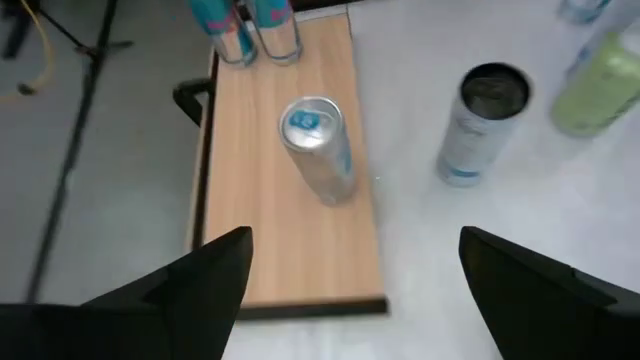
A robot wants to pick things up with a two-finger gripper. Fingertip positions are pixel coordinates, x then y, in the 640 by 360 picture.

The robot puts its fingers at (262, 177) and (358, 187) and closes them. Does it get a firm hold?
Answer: No

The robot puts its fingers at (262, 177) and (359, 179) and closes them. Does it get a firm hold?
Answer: No

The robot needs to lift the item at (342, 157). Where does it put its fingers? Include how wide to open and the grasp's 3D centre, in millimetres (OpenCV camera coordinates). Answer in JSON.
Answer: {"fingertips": [[275, 156], [357, 126]], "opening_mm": 73, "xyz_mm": [-5, -35, 271]}

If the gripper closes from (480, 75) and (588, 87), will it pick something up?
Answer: No

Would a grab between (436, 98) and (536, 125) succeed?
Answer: Yes

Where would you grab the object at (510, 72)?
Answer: [[443, 96], [530, 128]]

